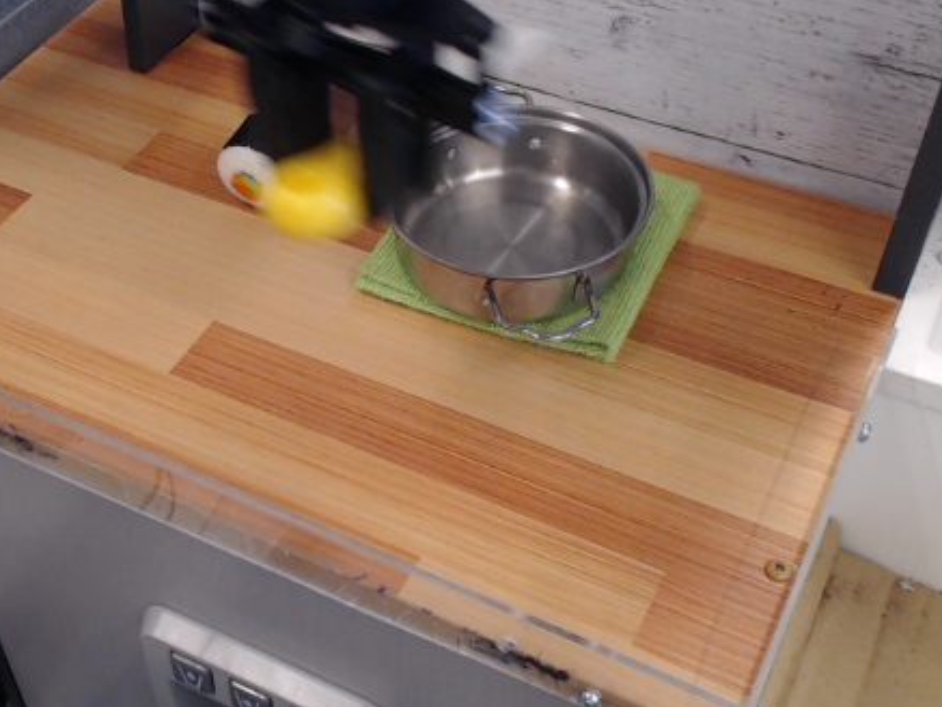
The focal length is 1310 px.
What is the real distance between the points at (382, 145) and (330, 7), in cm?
4.0
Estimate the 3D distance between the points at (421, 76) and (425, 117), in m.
0.014
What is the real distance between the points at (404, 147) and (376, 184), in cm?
1.8
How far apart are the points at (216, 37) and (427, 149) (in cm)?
7.3
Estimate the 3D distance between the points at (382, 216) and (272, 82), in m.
0.050
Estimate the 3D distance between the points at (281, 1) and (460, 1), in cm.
5.0
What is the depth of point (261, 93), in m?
0.384
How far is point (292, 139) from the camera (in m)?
0.398
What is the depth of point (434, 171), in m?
0.392
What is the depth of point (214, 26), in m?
0.395
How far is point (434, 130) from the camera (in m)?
0.383
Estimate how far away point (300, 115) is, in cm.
39.7
